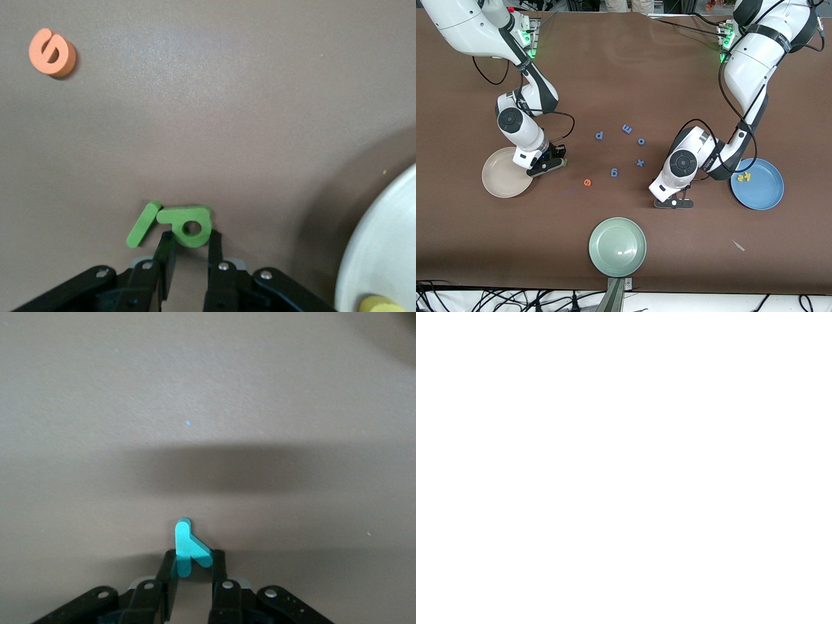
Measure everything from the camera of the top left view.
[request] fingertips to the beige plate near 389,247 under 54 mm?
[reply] No.
